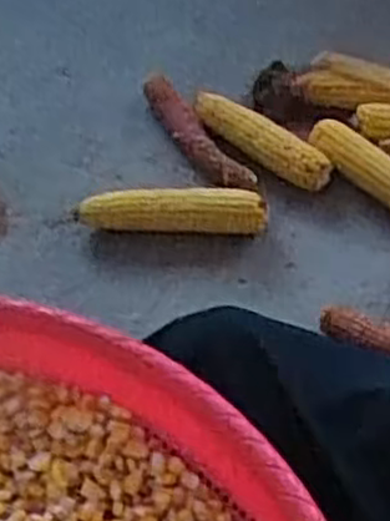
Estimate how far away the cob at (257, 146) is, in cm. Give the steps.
Opposite edges: (195, 97), (328, 182)
True span ≈ 18.5 cm
Span in pixels = √((328 − 195)² + (182 − 97)²) = 158 px
Focal length ≈ 890 px
Depth = focal length × true span / span in pixels = 890 × 18.5 / 158 = 104.2 cm
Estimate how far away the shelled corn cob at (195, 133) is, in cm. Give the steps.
Opposite edges: (148, 77), (252, 190)
True span ≈ 18.1 cm
Span in pixels = √((252 − 148)² + (190 − 77)²) = 154 px
Depth = focal length × true span / span in pixels = 890 × 18.1 / 154 = 104.6 cm
